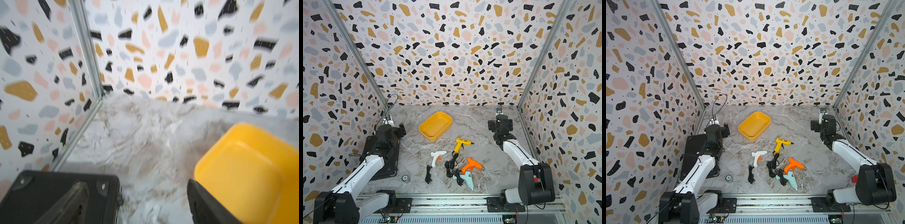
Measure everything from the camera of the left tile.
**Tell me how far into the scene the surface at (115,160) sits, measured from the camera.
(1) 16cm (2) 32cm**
2

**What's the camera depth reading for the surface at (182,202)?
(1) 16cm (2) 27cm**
2

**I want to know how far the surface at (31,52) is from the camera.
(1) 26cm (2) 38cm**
1

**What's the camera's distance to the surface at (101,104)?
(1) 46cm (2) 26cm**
1

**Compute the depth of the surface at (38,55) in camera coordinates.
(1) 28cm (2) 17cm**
1

